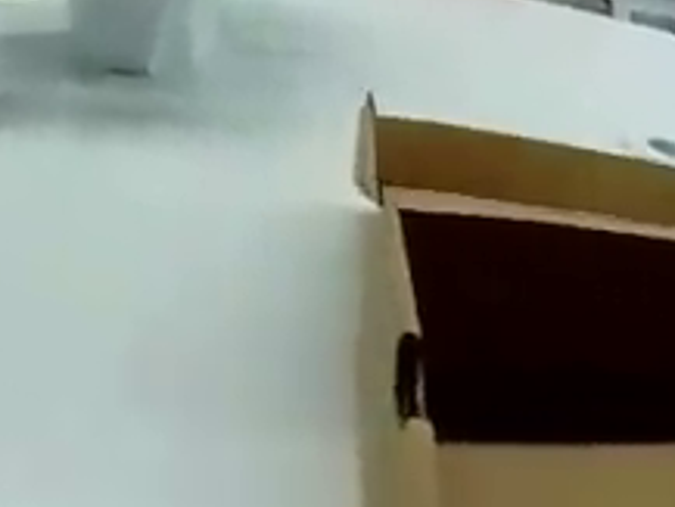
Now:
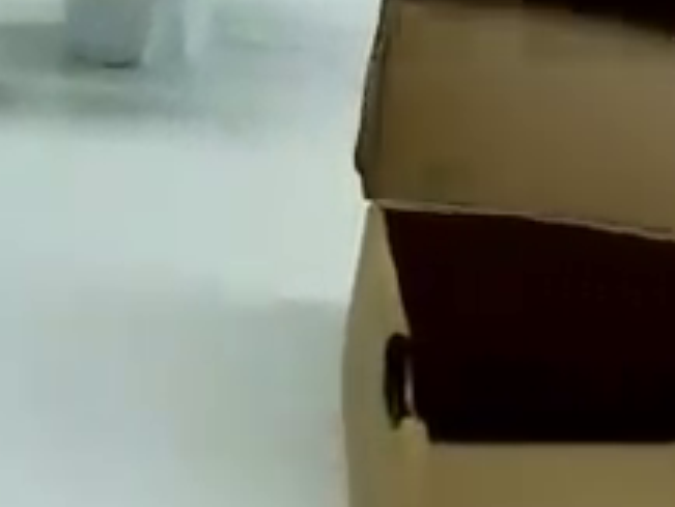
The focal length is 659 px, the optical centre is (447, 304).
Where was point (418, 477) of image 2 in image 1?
[425, 477]
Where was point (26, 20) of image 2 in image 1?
[32, 29]
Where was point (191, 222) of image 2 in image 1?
[200, 226]
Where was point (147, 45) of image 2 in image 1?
[154, 53]
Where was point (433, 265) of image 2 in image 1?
[446, 266]
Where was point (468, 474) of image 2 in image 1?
[476, 474]
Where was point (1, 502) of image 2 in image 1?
[14, 505]
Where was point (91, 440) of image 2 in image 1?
[103, 442]
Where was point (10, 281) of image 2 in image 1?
[21, 287]
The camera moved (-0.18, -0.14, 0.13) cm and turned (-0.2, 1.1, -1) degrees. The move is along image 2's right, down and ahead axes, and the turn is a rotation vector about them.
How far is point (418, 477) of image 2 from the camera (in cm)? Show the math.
Same point in image 1: (425, 477)
Lens distortion: small
Without the rotation = (425, 477) rotated by (0.2, -1.1, 1) degrees = (409, 474)
Disparity in x = 409 − 418 = -9 px, too small to triangulate
Depth ≈ 13.2 cm
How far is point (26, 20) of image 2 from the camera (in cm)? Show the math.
Same point in image 1: (32, 29)
Lens distortion: too large to triangulate
Depth ≈ 54.2 cm
